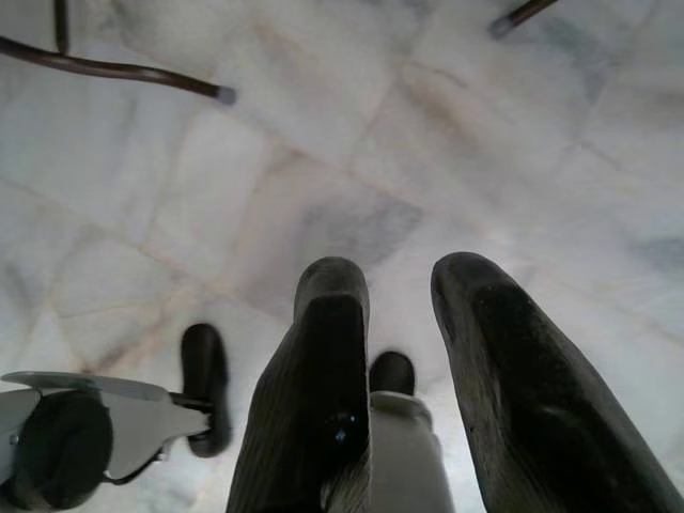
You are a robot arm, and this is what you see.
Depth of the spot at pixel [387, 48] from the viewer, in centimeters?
67.4cm
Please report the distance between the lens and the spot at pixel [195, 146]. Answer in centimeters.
69.3cm
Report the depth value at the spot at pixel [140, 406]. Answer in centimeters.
41.9cm
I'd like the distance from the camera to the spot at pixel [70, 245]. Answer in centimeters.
70.4cm
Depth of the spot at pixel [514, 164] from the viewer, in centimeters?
64.9cm
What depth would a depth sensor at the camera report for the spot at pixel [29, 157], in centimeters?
75.3cm
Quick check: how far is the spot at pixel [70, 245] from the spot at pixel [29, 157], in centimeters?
19.2cm
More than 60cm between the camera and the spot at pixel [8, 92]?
yes
